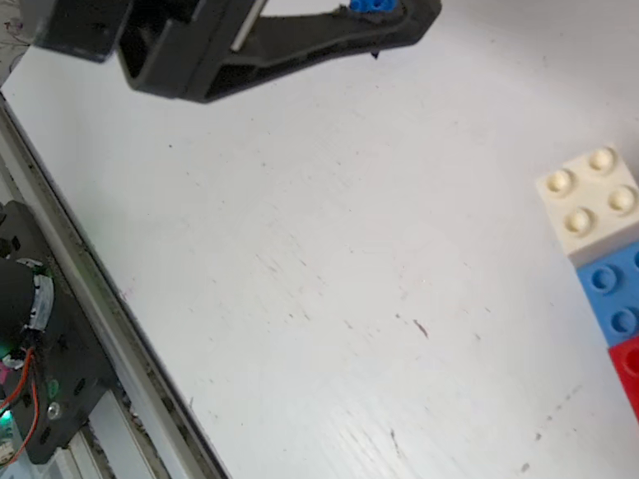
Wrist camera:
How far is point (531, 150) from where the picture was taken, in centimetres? 24.1 cm
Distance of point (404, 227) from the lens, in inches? 10.5 in
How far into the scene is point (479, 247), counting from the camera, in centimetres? 24.3 cm
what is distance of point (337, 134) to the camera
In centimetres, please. 30.8 cm
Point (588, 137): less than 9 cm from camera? no
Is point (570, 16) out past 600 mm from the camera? no
